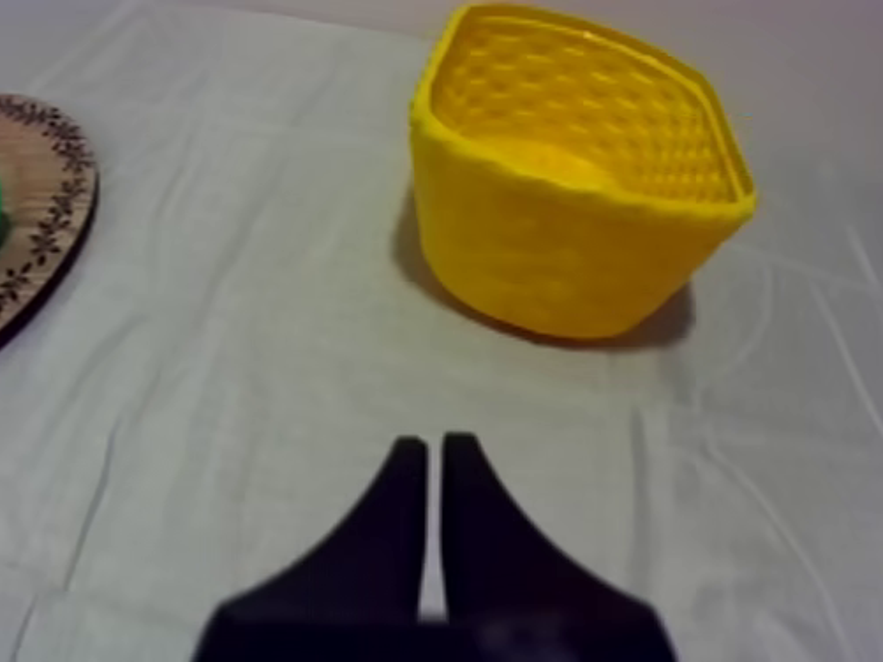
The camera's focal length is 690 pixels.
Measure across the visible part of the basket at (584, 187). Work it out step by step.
Physical span: about 15.7 cm
Edge pixels: (411, 127), (731, 234)
Span in the image = sqrt((731 - 411)^2 + (234 - 127)^2) = 337 px
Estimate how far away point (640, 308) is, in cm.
35.2
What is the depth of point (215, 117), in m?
0.454
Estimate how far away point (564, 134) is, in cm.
49.1
